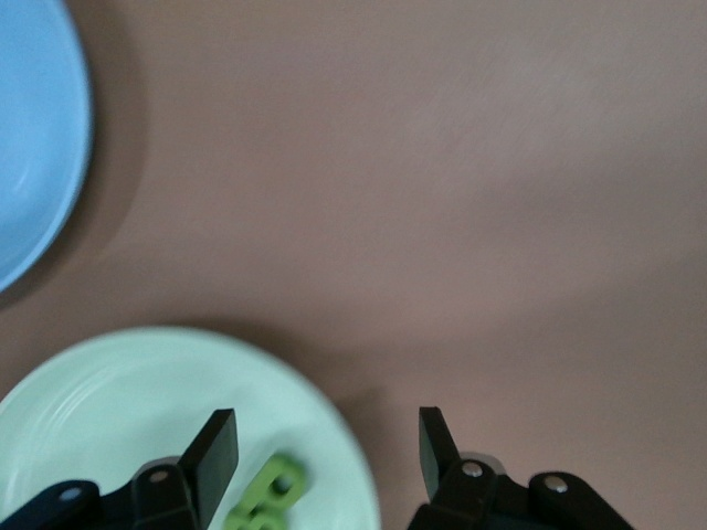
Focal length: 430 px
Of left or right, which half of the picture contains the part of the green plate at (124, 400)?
Left
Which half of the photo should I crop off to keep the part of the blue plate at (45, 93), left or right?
Right
